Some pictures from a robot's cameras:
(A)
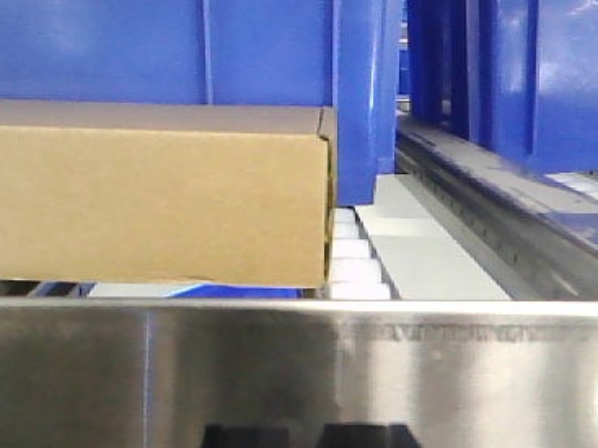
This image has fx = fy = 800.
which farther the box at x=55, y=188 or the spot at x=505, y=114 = The spot at x=505, y=114
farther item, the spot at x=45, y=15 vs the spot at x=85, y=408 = The spot at x=45, y=15
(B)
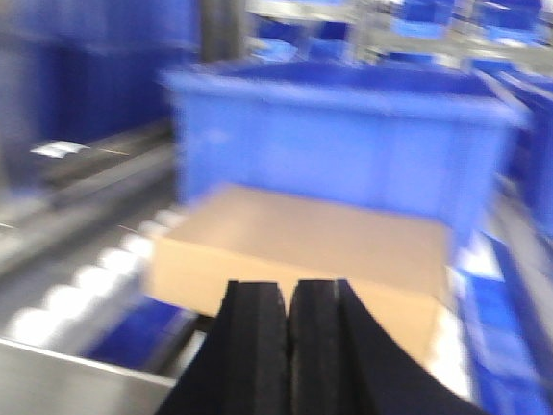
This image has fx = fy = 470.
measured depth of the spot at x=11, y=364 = 30.3 centimetres
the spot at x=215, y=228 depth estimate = 39.3 centimetres
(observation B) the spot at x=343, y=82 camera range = 86.0 centimetres
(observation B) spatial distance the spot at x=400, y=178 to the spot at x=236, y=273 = 19.5 centimetres
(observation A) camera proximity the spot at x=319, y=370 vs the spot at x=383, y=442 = The spot at x=383, y=442
